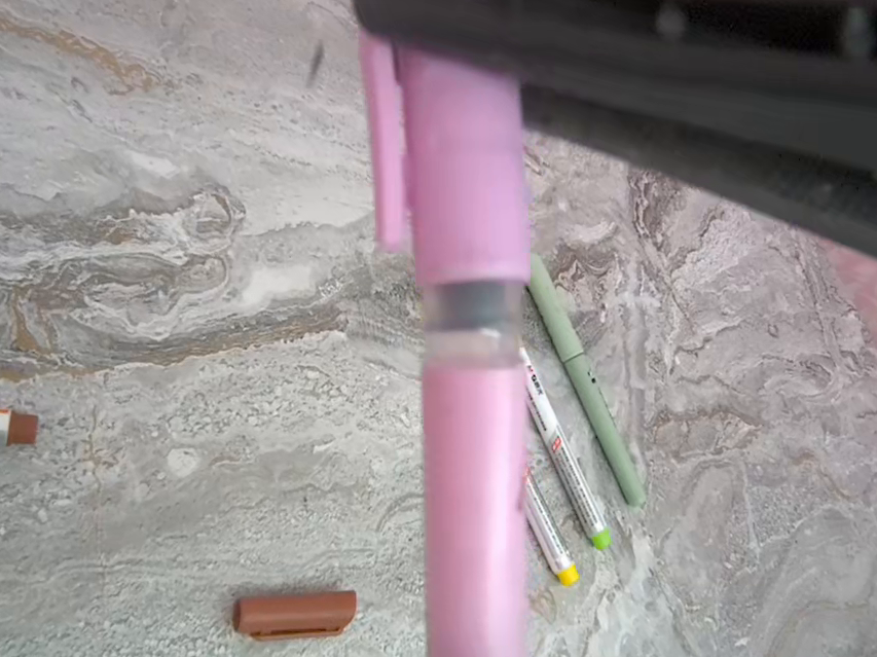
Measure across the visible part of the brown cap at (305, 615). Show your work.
Actual size ≈ 4.2 cm
Edges: (233, 620), (356, 612)
Apparent size = √((356 − 233)² + (620 − 612)²) = 123 px
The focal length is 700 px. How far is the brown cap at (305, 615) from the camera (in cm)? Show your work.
Distance from the camera = focal length × actual size / apparent size = 700 × 4.2 / 123 = 23.9 cm
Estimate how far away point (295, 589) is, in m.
0.26
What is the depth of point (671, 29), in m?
0.06
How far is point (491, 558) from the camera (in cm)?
7.2
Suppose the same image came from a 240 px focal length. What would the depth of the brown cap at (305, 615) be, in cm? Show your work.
Distance from the camera = focal length × actual size / apparent size = 240 × 4.2 / 123 = 8.2 cm
